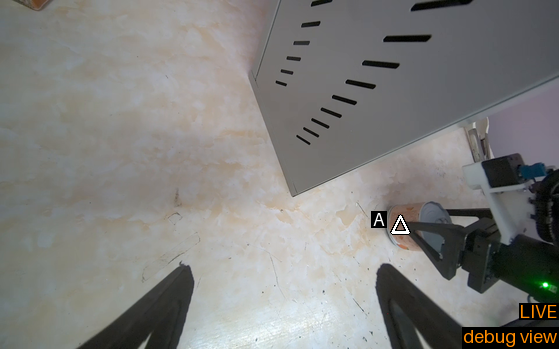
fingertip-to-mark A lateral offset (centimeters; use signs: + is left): -20.0
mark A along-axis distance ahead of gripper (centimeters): 18.7
